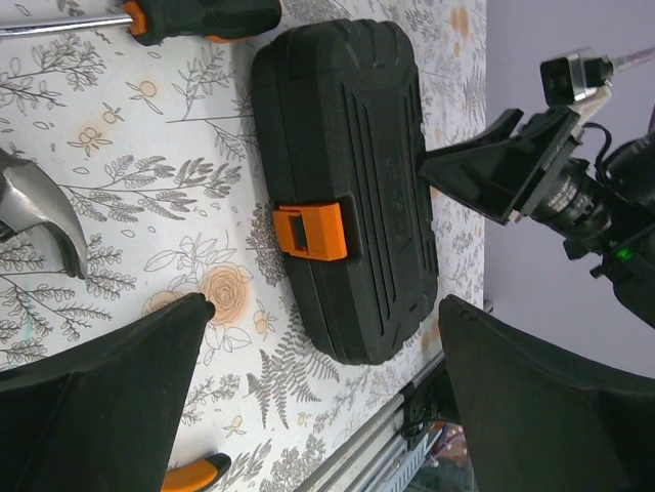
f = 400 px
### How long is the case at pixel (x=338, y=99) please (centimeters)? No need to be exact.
about 24 cm

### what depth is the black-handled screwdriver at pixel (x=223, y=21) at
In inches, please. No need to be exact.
about 8 in

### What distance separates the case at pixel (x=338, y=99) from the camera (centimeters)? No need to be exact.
about 23 cm

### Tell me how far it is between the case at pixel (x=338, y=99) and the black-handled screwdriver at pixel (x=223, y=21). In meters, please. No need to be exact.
about 0.07 m

